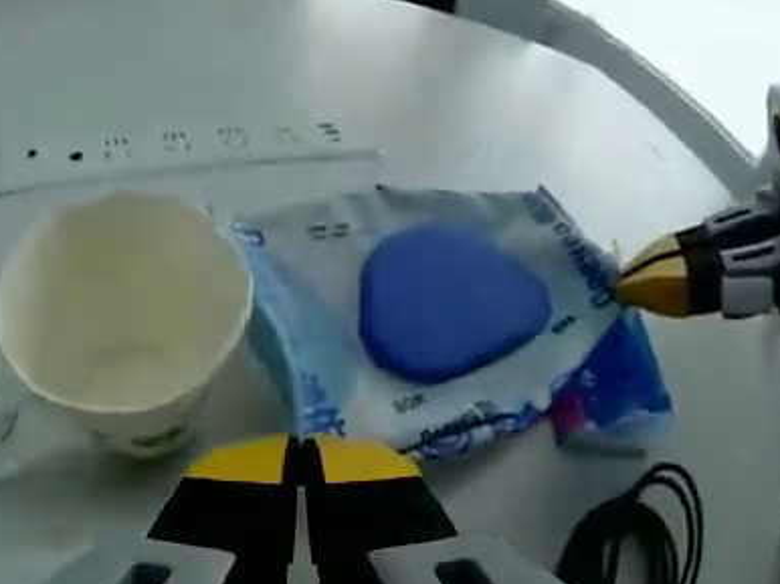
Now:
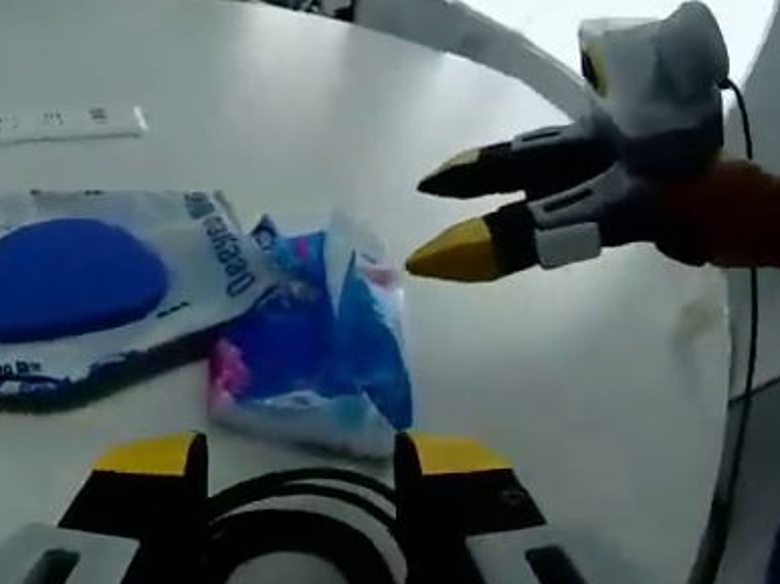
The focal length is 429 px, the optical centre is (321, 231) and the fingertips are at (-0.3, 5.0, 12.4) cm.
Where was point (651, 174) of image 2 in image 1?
out of view
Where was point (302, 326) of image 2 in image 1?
[619, 346]
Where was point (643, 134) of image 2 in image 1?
out of view
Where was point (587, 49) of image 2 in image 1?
out of view
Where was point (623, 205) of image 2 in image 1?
out of view
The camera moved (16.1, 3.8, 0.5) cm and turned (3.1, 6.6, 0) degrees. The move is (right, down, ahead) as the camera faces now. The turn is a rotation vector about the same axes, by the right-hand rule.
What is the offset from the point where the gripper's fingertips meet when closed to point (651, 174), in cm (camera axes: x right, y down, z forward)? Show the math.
Match in image 1: out of view, so can't triangulate
Depth by eye ~ 15.9 cm
Right of the camera ~ 15.9 cm
Down from the camera ~ -2.7 cm
Offset = (right, down, depth) - fingertips = (15.9, -2.7, 15.9) - (-0.3, 5.0, 12.4) = (16.2, -7.7, 3.5) cm
If I closed now, would that point be between the fingertips? no
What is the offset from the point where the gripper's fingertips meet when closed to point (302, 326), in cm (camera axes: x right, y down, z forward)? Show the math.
Match in image 1: (619, 346)
Lens distortion: too large to triangulate
Depth by eye ~ 22.3 cm
Right of the camera = (x - centre x) * depth / focal length = (302 - 321) * 22.3 / 429 = -1.0 cm
Down from the camera = (y - centre y) * depth / focal length = (326 - 231) * 22.3 / 429 = 4.9 cm
Offset = (right, down, depth) - fingertips = (-1.0, 4.9, 22.3) - (-0.3, 5.0, 12.4) = (-0.7, -0.1, 9.9) cm
If I closed now, would that point be between the fingertips? no
